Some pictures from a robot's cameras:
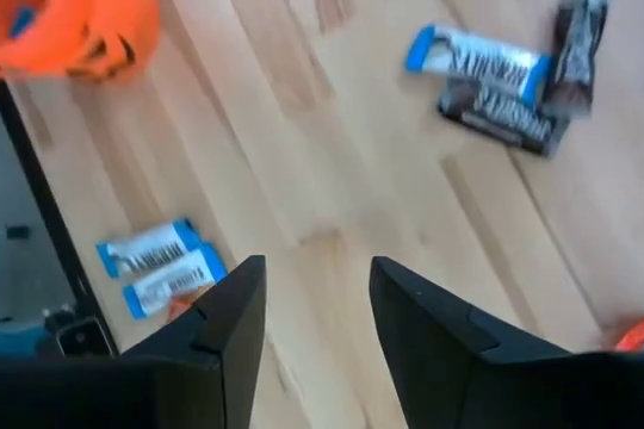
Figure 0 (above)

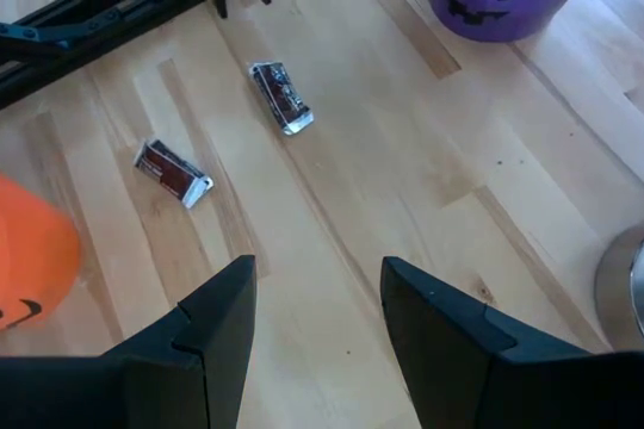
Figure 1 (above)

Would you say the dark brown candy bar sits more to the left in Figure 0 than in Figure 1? no
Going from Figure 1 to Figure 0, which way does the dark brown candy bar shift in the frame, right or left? right
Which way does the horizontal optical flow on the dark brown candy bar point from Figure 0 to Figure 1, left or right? left
